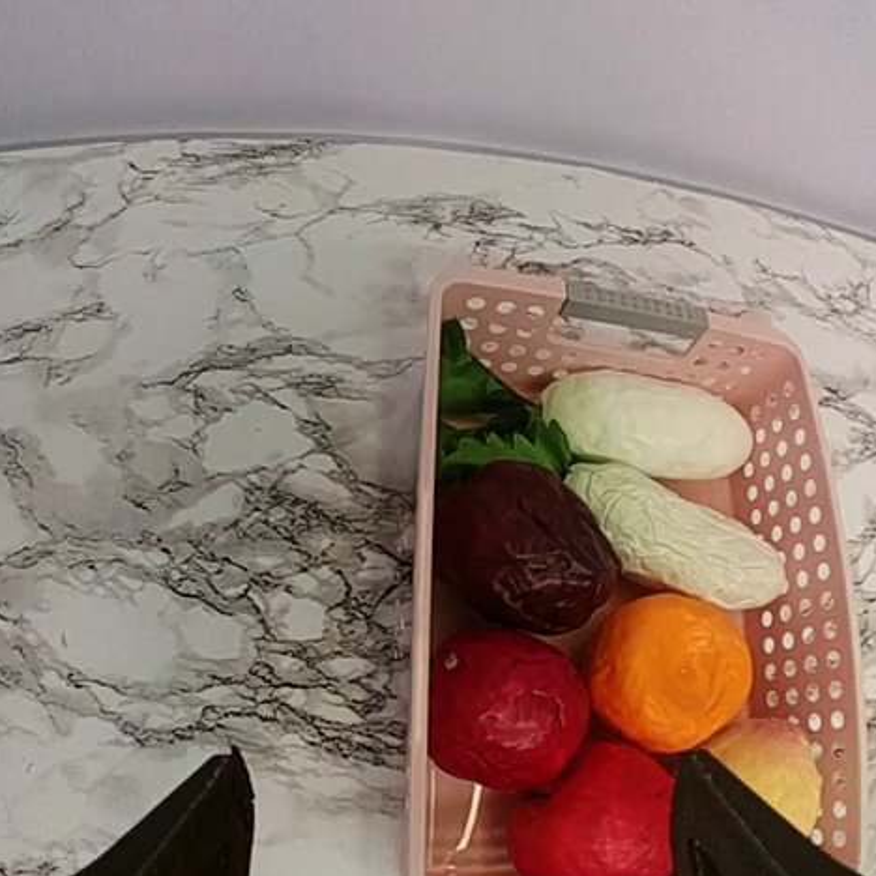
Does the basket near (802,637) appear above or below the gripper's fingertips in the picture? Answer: above
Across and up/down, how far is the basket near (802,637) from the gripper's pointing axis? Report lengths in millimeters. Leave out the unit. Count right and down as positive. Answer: +177, +112
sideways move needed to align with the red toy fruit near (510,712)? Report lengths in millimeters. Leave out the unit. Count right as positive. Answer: +20
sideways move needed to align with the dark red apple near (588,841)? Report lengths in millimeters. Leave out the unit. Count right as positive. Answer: +50
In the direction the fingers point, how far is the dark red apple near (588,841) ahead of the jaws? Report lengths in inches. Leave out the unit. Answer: 2.6
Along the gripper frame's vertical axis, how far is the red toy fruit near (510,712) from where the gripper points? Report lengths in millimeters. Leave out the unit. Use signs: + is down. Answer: +91
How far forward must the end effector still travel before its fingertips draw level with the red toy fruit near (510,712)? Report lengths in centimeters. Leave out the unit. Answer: 10.1
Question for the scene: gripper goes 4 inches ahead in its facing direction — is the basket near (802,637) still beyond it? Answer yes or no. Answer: yes
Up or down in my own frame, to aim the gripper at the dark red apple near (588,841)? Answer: down
